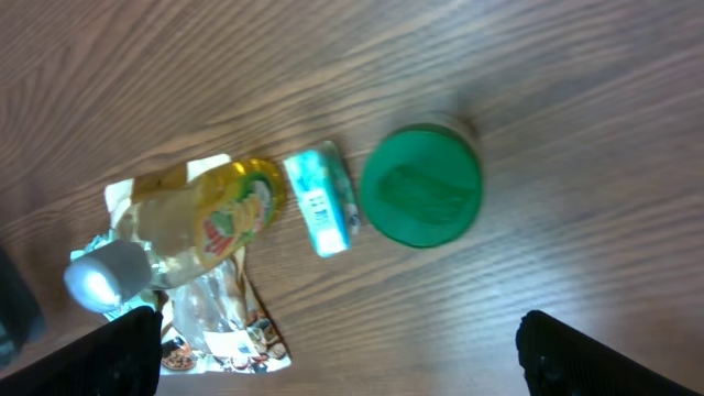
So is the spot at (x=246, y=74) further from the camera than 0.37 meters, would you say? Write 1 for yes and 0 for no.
0

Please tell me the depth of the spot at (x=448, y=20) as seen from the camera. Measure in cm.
Looks like 23.2 centimeters.

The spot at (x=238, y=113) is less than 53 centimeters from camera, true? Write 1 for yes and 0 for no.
1

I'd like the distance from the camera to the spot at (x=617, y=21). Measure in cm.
About 20.5 centimeters.

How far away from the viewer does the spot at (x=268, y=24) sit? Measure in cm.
It's roughly 27.0 centimeters from the lens.

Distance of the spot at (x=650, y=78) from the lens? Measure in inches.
The spot at (x=650, y=78) sits about 8.2 inches away.

